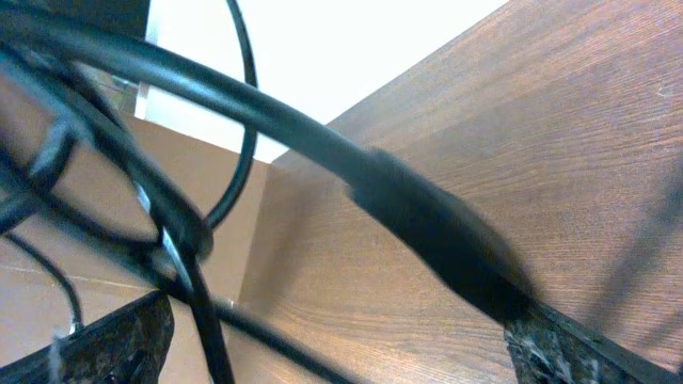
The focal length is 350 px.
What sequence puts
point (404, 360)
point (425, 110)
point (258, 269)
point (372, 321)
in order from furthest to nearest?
point (258, 269) > point (425, 110) > point (372, 321) > point (404, 360)

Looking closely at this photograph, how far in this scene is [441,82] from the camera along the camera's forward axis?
19.20 inches

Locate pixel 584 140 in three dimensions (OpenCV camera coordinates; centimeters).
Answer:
(21.3, -4.4, 29.8)

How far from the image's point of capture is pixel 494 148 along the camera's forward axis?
376 mm

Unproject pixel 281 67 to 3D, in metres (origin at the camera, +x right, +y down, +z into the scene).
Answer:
(-0.104, -0.221, 0.624)

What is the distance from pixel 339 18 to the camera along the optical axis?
0.50 metres

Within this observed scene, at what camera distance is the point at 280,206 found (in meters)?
0.88

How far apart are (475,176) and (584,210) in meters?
0.12

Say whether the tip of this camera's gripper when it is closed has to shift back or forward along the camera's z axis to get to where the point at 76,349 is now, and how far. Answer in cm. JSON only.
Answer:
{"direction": "back", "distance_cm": 3.1}

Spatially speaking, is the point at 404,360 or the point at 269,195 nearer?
the point at 404,360

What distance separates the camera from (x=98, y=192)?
0.81 m

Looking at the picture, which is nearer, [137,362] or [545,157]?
[137,362]

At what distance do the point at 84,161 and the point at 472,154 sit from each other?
855 mm

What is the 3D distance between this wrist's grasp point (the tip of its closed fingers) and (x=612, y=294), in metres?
0.26

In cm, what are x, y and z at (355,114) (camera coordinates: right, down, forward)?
(3.3, -14.9, 68.1)

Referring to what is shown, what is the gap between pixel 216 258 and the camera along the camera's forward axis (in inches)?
36.25

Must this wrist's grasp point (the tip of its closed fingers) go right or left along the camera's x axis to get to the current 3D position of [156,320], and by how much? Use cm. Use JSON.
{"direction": "left", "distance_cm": 4.7}

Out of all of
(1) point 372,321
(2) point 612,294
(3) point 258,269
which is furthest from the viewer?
(3) point 258,269

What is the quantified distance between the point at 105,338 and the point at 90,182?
35.72 inches

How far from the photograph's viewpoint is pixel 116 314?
0.08m

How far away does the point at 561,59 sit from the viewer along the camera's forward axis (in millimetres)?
339

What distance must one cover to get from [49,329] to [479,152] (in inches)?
34.83

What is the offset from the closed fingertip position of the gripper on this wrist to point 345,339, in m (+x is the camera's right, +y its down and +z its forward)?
(0.009, 0.178, 0.399)

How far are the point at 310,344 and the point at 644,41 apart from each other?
0.56m

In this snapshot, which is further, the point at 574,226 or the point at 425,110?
the point at 425,110

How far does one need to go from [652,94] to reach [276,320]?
66.2 cm

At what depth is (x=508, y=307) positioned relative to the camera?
88 mm
